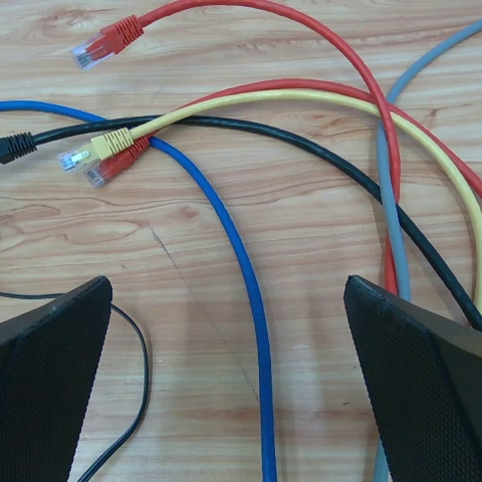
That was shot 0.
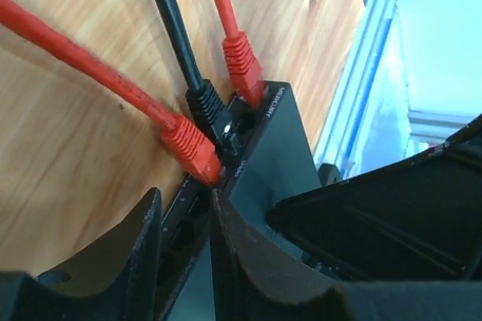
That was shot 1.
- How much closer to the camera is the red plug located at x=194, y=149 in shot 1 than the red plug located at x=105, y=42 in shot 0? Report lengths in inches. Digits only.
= 2.6
